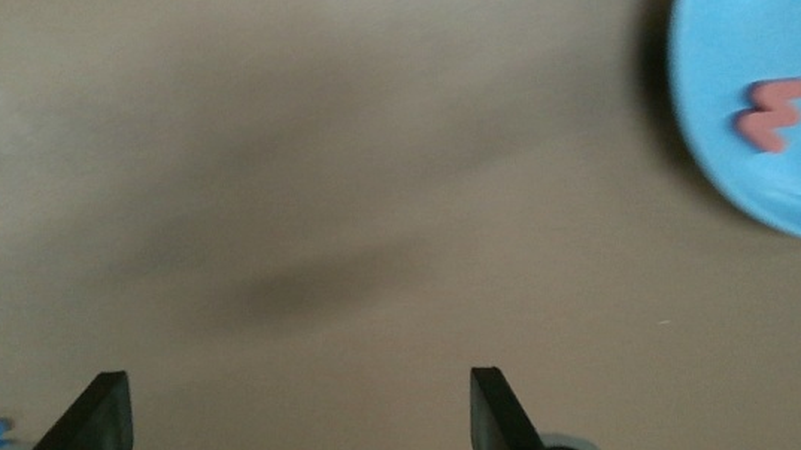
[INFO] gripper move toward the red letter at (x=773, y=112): right: 20.7 cm; up: 7.3 cm; forward: 10.1 cm
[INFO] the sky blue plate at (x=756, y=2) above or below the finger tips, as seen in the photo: above
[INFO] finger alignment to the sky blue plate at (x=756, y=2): right: 19.5 cm; up: 12.2 cm
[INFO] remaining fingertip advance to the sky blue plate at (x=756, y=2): 10.0 cm
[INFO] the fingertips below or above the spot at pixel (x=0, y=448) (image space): above
